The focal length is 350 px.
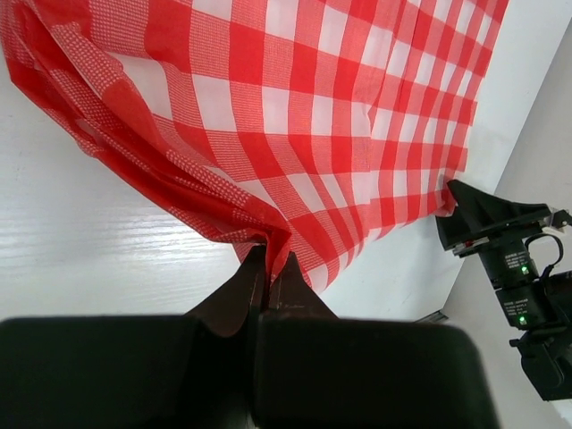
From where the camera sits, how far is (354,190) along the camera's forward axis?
34.0 cm

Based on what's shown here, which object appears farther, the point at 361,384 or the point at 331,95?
the point at 331,95

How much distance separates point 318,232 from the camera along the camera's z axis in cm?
26.3

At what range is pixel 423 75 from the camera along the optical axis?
37.9cm

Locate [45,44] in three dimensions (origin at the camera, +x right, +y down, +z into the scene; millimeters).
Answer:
(-106, -76, 152)

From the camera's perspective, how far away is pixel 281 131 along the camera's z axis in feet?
0.893

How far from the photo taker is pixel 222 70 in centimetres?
22.2

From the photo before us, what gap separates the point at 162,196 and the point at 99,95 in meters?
0.052

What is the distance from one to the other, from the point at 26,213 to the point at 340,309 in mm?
389

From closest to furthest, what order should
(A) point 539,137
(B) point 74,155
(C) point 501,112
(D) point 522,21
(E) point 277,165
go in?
(B) point 74,155 < (E) point 277,165 < (D) point 522,21 < (C) point 501,112 < (A) point 539,137

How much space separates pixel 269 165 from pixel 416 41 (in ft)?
0.719

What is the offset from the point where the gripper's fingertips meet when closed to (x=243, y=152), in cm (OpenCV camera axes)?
(-2.3, -6.2, 9.5)

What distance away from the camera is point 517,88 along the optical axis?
594 millimetres

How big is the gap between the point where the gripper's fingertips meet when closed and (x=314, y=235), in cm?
11.2

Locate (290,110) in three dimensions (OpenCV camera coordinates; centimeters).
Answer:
(0.4, -8.3, 27.1)

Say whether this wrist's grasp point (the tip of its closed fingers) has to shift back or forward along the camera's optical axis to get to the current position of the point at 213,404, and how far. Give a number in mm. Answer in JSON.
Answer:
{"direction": "back", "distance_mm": 95}

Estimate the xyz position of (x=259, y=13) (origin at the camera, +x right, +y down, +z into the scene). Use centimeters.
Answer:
(-1.7, -13.3, 22.6)

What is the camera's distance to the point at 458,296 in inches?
33.60

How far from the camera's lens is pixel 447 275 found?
2.434ft

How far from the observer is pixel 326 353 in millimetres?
33

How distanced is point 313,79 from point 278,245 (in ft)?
0.611

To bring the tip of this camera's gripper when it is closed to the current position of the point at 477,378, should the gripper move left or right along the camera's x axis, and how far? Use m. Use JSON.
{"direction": "right", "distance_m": 0.024}

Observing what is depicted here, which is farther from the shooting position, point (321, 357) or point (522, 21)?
point (522, 21)

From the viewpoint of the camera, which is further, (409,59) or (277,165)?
(409,59)

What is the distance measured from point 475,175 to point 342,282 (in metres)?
0.344

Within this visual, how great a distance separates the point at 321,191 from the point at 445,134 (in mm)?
265

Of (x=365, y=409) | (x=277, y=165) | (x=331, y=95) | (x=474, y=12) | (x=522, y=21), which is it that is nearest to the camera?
(x=365, y=409)
